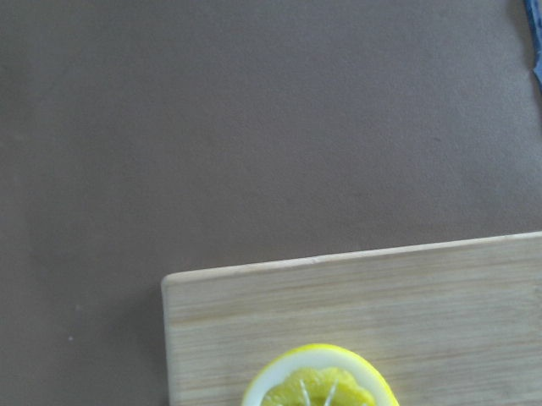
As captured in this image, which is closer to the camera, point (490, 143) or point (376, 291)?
point (376, 291)

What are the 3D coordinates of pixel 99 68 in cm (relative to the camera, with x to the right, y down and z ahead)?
(-8.5, -6.6, 19.4)

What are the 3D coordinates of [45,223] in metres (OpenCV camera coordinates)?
(-0.107, 0.010, 0.185)

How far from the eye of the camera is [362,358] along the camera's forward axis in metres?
0.159

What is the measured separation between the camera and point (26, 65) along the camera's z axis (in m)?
0.194

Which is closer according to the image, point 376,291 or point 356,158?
point 376,291

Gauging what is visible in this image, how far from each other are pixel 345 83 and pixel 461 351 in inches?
5.10

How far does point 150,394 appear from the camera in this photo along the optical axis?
17.4 cm

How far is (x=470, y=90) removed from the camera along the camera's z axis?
7.44 inches

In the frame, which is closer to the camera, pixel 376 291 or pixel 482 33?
pixel 376 291

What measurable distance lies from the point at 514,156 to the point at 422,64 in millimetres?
62

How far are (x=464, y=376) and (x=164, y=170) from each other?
0.517 feet

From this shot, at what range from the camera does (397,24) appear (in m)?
0.194

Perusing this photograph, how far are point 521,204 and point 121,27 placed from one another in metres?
0.211

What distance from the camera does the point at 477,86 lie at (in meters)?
0.189

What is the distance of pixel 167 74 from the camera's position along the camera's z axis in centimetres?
19.3

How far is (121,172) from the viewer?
0.187 m

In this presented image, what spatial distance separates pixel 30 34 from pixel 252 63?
0.113 m

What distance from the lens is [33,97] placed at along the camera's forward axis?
192mm

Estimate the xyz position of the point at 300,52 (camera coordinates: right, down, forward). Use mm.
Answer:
(14, -73, 193)

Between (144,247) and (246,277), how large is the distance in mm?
53
